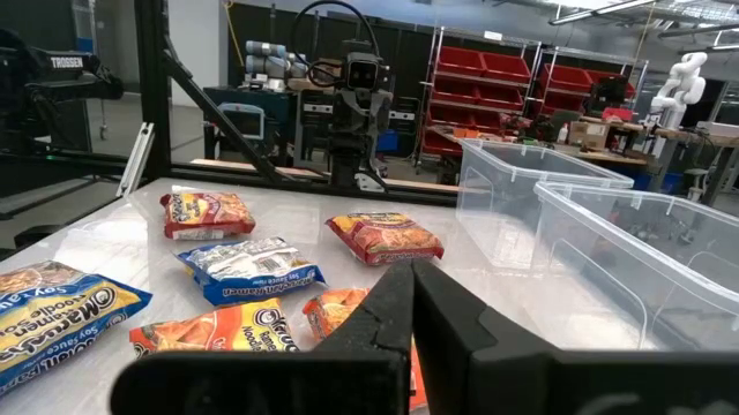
how far forward along the gripper's pointing direction is the blue packet at (252, 270) relative to the finger tips
No need to be exact. Tell me briefly.
Answer:
Approximately 243 mm.
am i left of the blue packet at (252, 270)
Answer:
Nope
